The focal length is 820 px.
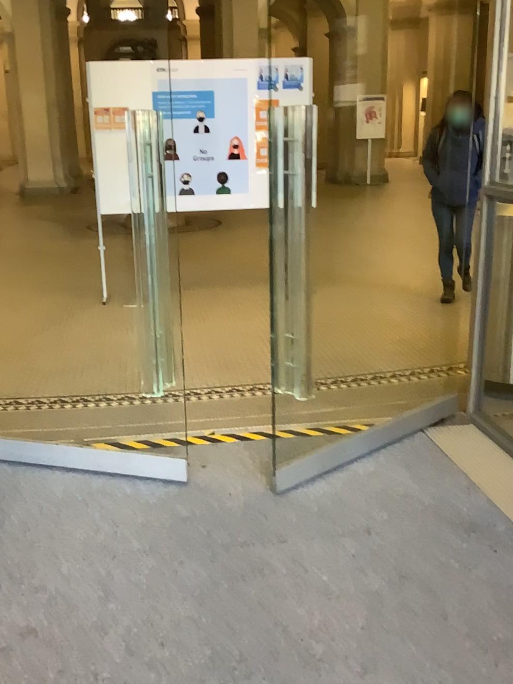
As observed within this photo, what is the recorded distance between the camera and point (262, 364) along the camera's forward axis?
4947 mm

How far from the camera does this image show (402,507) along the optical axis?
3.23 metres

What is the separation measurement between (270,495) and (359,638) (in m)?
1.00

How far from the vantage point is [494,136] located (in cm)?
382

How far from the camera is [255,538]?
302 cm

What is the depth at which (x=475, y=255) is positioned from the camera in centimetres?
395

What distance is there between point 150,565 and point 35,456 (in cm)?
111

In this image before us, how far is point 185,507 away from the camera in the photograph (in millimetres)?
3283

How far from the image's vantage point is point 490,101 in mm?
3765

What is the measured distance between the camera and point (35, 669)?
2290 mm

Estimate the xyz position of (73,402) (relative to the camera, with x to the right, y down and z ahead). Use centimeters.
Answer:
(-99, 33, 438)

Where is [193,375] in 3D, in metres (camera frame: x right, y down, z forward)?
(-0.37, 0.20, 4.75)

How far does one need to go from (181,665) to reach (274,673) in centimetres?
27

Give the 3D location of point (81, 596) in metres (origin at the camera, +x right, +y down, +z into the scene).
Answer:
(-0.57, 0.83, 2.65)

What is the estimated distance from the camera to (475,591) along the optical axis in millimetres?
2642
